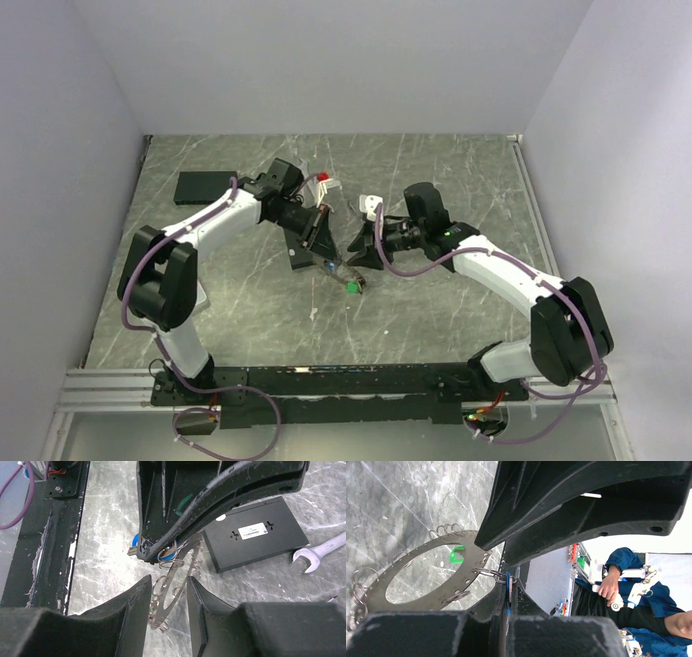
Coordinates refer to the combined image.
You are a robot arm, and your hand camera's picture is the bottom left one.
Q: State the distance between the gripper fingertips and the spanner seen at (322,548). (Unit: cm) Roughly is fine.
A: 31 cm
